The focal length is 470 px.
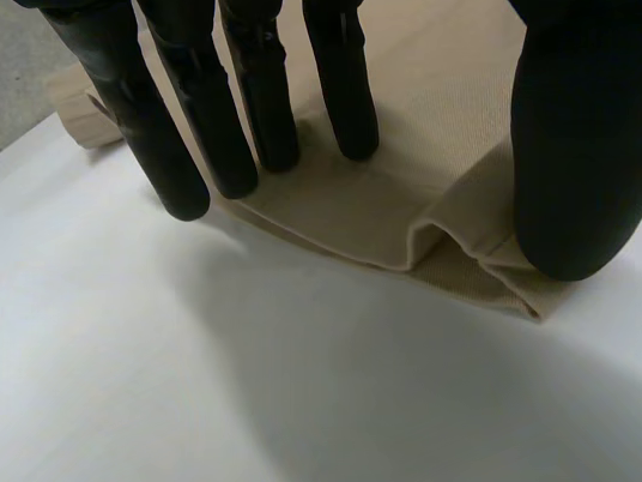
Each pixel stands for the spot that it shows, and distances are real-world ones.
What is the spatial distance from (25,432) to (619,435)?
28.5 centimetres

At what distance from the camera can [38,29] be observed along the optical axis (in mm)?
552

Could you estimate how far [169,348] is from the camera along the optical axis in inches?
10.23

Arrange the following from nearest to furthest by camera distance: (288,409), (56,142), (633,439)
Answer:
(633,439) < (288,409) < (56,142)

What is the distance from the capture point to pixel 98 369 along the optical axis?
0.27 m

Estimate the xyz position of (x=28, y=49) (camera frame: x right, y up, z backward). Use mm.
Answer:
(-341, 223, -552)

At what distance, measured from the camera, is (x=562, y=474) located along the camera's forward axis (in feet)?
0.53

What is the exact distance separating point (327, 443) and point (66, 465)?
137mm

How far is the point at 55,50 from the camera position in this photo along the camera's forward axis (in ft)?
1.86

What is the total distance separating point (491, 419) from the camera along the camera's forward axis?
7.16 inches

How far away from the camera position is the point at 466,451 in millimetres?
178

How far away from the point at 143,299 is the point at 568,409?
236 mm

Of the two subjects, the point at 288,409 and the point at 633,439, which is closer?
the point at 633,439

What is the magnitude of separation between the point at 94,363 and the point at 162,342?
0.04 m

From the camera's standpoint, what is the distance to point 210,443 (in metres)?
0.22

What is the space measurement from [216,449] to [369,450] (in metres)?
0.07

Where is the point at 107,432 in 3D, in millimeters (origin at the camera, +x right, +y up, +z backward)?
(-109, -97, -239)

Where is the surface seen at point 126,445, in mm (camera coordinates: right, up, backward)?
(-96, -100, -230)

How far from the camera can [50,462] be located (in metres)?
0.24

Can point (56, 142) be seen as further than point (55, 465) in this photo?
Yes

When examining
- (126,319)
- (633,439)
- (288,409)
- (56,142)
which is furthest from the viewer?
(56,142)

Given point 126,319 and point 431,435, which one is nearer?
point 431,435

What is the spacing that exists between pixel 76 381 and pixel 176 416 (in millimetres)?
77
